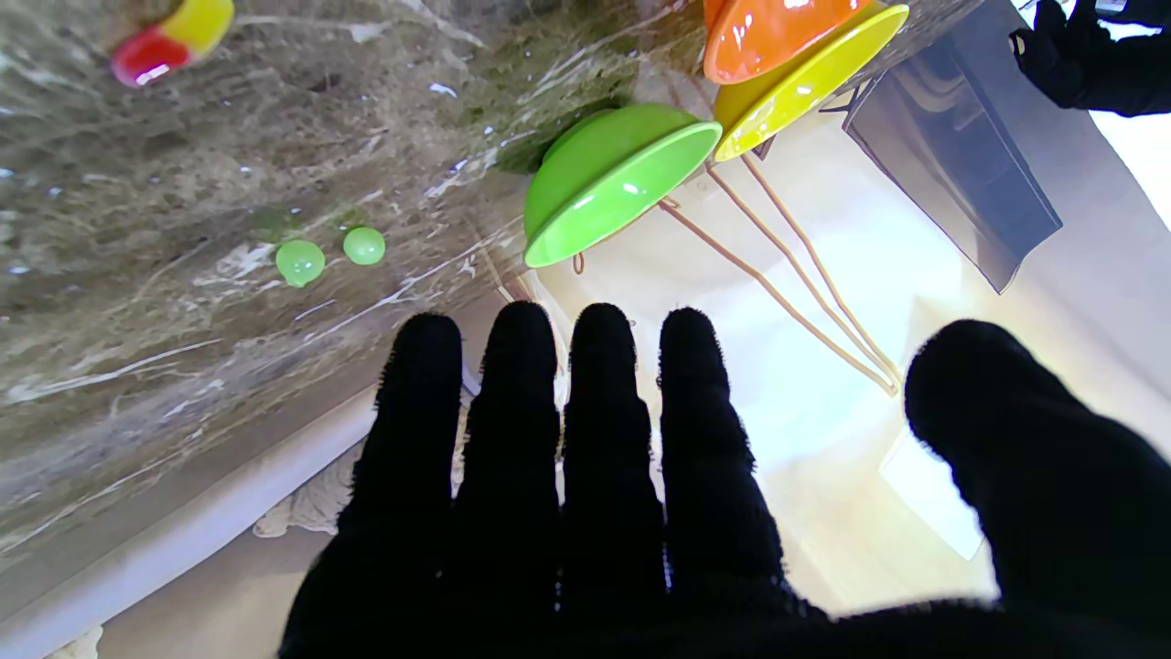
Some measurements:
Prompt: Which of the image's two halves, left or right, should you print if you want the pale green candy @ (298,254) in the print?
Response: Left.

Prompt: Would rotating the camera to the left push the pale green candy @ (298,254) further from the centre of view?
Response: No.

